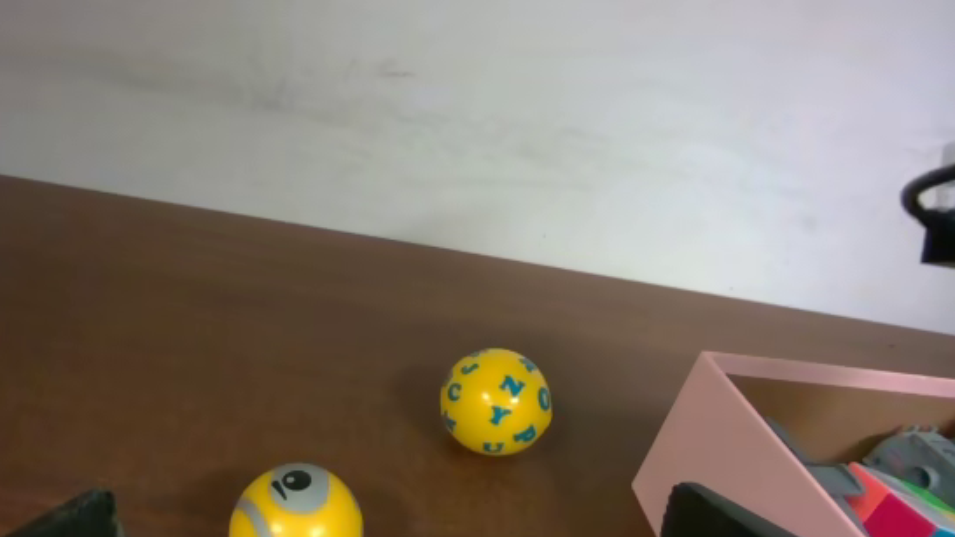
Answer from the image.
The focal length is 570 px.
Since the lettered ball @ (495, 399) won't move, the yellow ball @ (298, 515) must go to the right in the image to meet it.
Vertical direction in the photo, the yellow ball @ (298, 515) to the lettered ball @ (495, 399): up.
